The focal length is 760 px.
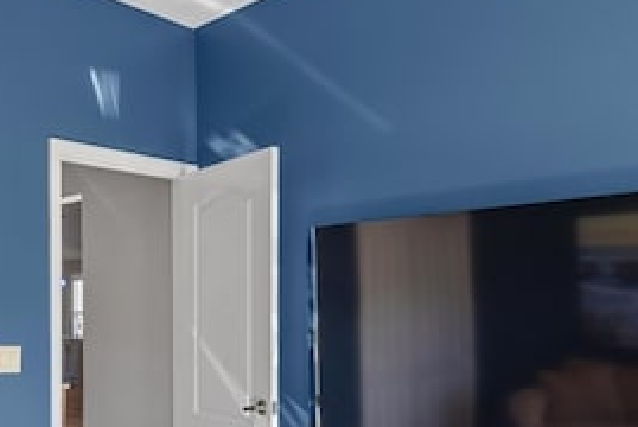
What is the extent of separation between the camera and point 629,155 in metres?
2.74

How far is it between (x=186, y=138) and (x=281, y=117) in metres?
0.61

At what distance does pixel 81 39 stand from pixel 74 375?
4846 mm

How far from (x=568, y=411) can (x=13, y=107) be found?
2.48 meters

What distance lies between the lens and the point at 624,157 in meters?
2.74

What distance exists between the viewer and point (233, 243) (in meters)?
3.44

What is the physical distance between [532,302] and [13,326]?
80.7 inches

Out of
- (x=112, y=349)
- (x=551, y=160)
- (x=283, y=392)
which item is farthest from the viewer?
(x=112, y=349)

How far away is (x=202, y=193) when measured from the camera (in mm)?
3660

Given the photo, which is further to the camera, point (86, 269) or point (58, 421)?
point (86, 269)

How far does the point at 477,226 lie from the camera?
281cm

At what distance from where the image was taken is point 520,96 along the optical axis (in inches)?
118

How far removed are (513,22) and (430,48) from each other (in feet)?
1.08

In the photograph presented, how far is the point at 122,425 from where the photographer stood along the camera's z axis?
435 centimetres

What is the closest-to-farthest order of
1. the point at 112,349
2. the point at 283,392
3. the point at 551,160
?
the point at 551,160 < the point at 283,392 < the point at 112,349

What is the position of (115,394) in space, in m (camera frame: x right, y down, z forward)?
(-1.24, 1.10, 4.40)

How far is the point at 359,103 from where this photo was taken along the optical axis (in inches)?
134

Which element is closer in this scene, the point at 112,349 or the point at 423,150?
the point at 423,150

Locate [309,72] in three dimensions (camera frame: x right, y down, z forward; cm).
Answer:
(-6, -62, 359)

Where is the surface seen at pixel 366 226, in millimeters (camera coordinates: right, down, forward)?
(175, 62, 3111)

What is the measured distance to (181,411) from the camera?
144 inches

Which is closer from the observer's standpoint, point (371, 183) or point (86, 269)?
point (371, 183)

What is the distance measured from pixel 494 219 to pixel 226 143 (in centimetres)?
160
